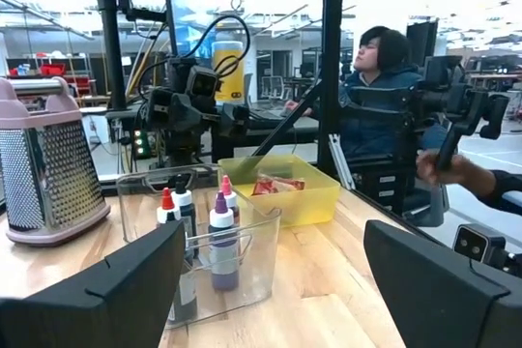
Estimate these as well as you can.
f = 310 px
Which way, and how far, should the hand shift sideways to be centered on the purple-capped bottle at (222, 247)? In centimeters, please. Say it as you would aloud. Four centimetres to the left.
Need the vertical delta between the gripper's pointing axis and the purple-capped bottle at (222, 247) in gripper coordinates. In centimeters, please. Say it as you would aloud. Twelve centimetres down.
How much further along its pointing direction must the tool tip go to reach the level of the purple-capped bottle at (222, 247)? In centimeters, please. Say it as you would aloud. Seventeen centimetres.
